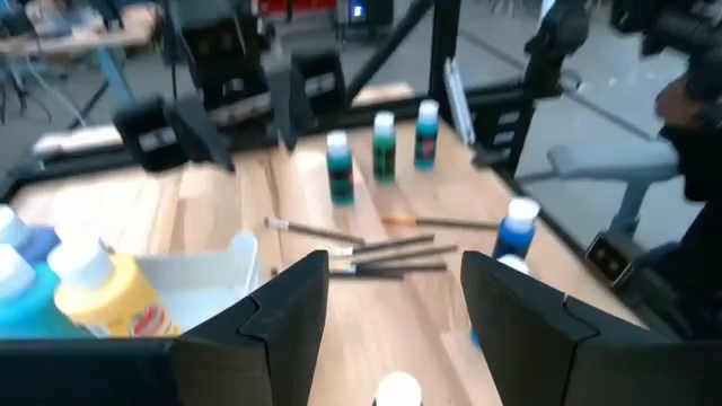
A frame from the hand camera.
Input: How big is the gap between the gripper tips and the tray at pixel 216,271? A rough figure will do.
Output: 33 centimeters
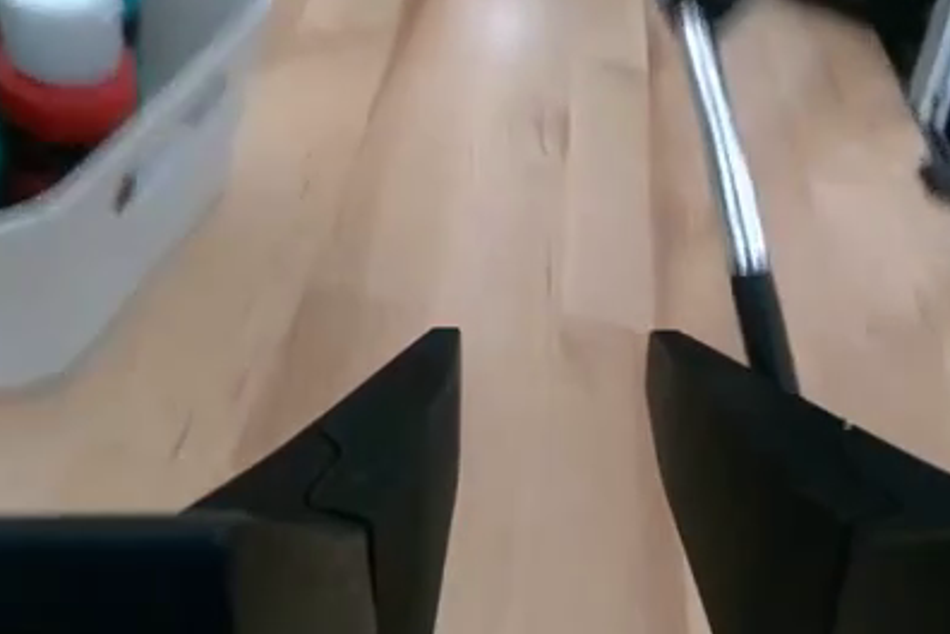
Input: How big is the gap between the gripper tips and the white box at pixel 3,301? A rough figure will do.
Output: 14 centimeters
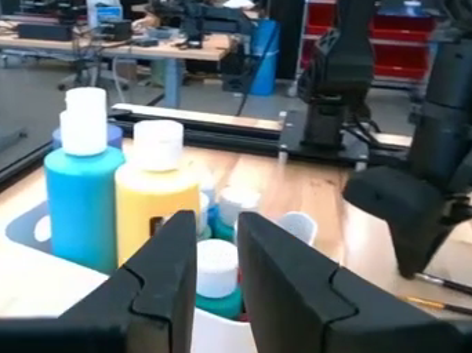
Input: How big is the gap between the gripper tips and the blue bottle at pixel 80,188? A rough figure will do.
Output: 16 centimeters
